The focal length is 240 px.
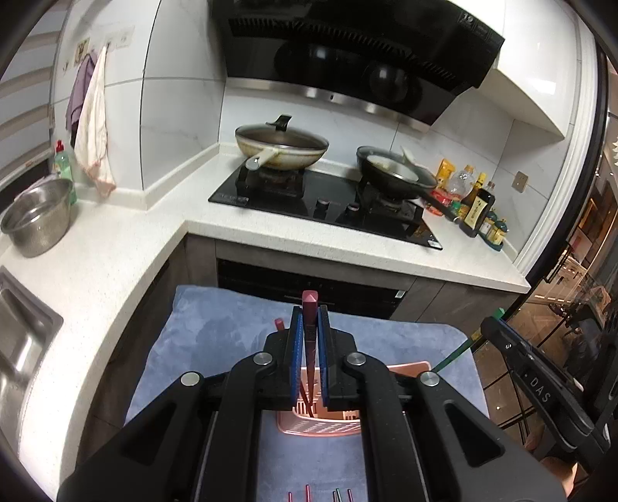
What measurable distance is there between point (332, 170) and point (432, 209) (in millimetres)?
492

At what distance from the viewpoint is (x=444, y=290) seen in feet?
2.293

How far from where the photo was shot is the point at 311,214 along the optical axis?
686 millimetres

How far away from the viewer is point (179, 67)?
0.445 metres

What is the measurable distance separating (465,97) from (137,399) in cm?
150.3

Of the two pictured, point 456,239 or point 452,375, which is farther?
point 456,239

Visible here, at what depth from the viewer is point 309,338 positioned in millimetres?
115

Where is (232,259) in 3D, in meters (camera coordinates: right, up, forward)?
(-0.214, -0.024, 0.636)

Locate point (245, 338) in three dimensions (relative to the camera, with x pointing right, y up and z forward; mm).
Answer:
(-117, -160, 399)

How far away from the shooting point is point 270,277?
0.676m

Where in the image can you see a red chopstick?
(310,305)

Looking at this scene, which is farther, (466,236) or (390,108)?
(466,236)

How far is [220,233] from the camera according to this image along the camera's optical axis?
0.571 metres

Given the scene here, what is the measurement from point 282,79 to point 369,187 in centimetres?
55.6

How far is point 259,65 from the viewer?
689 mm

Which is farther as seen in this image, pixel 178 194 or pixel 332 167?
pixel 332 167

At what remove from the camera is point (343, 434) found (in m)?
0.291

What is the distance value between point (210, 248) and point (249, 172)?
0.323 m
